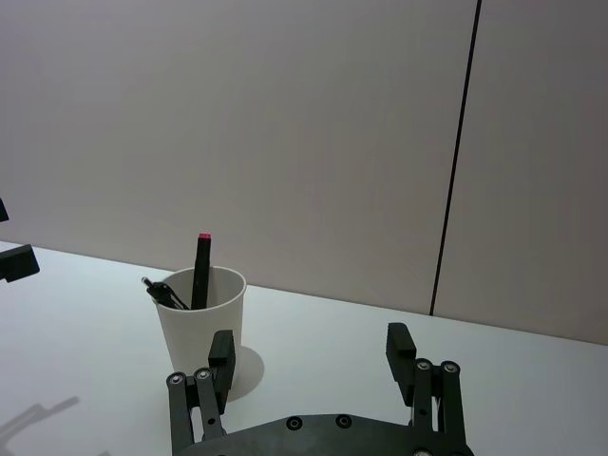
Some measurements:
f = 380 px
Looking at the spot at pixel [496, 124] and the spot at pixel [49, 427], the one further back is the spot at pixel [496, 124].
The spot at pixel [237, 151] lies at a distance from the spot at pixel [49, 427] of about 0.37 metres.
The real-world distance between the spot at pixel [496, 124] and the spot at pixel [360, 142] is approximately 0.16 metres.
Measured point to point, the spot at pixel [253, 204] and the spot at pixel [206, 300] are 0.19 metres apart.
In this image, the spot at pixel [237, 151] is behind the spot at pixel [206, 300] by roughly 0.14 metres.
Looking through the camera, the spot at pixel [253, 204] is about 0.55 metres away.
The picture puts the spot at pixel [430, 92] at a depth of 0.43 metres.
